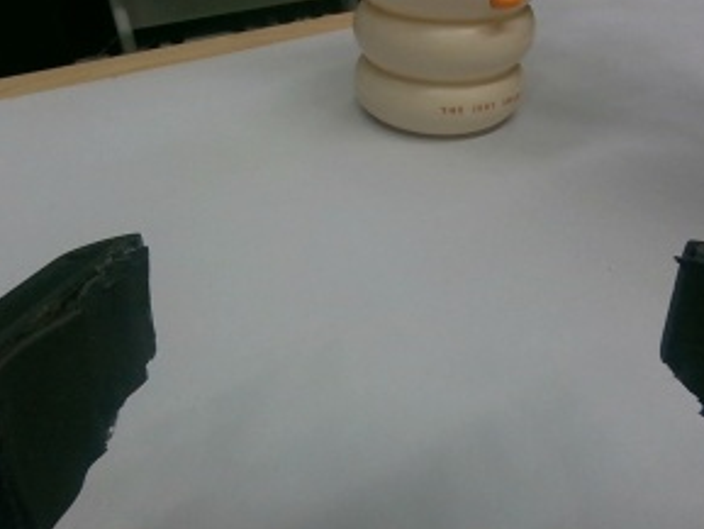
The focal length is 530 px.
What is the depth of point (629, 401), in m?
0.173
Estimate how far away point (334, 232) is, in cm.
24.0
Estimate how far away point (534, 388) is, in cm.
17.7
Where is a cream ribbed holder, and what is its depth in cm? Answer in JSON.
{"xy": [442, 13], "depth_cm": 25.9}
